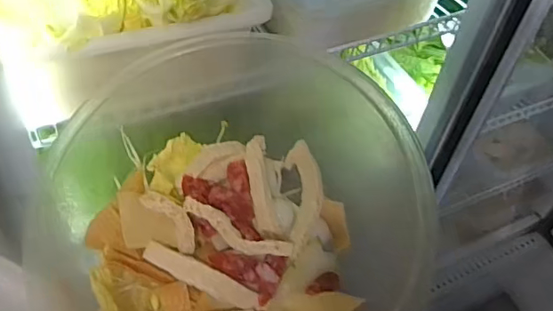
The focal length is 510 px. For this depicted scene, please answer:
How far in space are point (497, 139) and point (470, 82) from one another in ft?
2.51

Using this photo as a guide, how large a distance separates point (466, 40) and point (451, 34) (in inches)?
1.23

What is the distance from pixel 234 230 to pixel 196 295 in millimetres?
58

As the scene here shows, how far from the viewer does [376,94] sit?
1.330 ft

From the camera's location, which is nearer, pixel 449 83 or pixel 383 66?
pixel 449 83

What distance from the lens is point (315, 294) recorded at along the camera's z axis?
1.361 feet

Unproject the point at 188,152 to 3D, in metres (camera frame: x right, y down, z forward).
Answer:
(-0.084, -0.004, 0.480)

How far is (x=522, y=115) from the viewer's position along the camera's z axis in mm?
1029

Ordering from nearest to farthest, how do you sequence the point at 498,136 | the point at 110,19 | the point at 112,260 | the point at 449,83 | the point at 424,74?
the point at 112,260
the point at 110,19
the point at 449,83
the point at 424,74
the point at 498,136

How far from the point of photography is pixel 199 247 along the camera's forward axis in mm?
447

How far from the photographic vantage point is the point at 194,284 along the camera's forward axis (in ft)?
1.34

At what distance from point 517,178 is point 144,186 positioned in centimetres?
110.6

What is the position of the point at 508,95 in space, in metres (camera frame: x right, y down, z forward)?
(0.451, -0.120, 1.029)

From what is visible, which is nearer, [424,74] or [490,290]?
[424,74]

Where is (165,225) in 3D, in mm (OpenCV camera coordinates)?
(-94, 58, 438)

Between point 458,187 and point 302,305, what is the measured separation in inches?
45.39

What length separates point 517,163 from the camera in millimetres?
1340

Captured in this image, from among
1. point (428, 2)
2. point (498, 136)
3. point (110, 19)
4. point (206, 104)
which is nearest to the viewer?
point (110, 19)

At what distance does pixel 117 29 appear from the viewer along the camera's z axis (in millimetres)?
470

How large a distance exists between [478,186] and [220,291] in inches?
45.15

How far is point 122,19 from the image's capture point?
0.47 meters

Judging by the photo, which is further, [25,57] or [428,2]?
[428,2]

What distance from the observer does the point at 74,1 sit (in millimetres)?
470
